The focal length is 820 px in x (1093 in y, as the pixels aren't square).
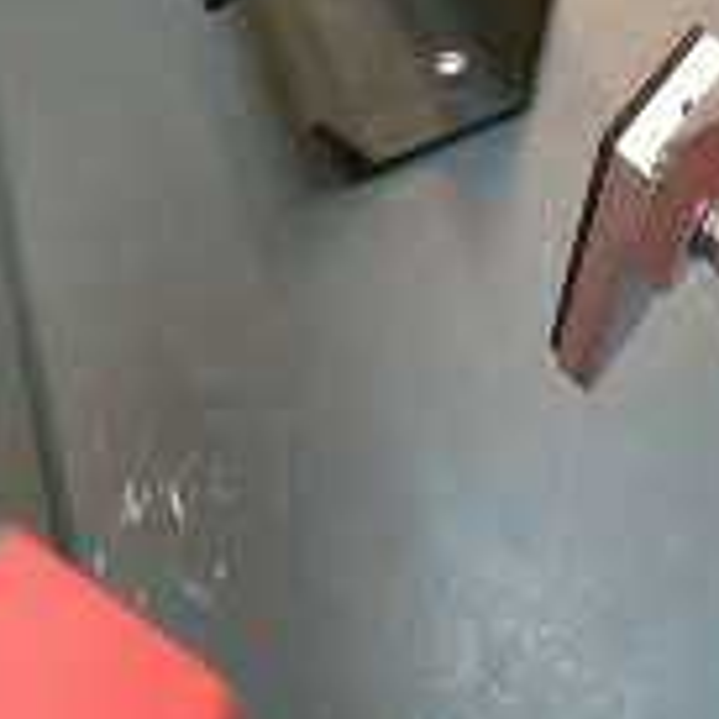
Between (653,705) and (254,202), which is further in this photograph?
(254,202)

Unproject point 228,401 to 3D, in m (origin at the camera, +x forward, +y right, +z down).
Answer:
(0.301, -0.048, 0.011)

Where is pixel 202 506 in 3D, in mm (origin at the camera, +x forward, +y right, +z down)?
(286, -54, 38)

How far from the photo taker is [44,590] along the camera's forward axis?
12.0 centimetres

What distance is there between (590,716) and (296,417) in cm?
12.3

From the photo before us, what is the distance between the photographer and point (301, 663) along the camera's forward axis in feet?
0.872

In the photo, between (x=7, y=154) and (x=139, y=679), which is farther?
(x=7, y=154)

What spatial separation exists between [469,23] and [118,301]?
18.0cm

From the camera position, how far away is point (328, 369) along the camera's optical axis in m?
0.306

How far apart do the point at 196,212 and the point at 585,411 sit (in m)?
0.163

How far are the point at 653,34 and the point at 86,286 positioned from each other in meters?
0.268

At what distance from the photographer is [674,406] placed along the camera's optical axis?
303 mm

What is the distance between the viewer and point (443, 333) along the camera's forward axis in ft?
1.026

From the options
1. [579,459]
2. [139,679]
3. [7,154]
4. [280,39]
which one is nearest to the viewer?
[139,679]

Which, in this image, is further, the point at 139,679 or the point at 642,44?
the point at 642,44

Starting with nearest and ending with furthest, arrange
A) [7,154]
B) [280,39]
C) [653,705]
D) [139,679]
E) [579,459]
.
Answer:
1. [139,679]
2. [653,705]
3. [579,459]
4. [280,39]
5. [7,154]

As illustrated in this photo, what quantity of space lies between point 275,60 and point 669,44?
0.182m

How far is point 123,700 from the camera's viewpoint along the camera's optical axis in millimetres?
114

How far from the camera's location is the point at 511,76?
350 millimetres

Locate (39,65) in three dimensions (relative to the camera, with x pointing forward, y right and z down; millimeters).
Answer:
(362, -145, -100)

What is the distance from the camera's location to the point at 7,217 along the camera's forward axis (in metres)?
0.331

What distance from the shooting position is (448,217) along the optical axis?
333 mm

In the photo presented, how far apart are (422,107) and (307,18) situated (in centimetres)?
6.1
